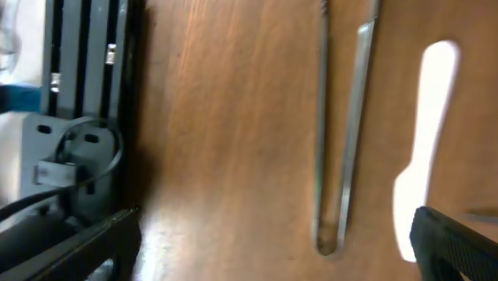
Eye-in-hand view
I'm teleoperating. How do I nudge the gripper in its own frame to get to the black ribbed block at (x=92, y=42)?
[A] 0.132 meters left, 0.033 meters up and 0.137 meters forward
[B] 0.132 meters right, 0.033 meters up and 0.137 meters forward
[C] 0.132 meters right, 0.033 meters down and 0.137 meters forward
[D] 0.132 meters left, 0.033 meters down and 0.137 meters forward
A
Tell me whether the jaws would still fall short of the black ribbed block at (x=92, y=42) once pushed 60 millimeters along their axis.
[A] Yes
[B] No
A
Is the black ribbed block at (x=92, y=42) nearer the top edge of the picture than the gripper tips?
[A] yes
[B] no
A
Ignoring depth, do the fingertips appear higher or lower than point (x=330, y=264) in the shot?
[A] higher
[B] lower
A
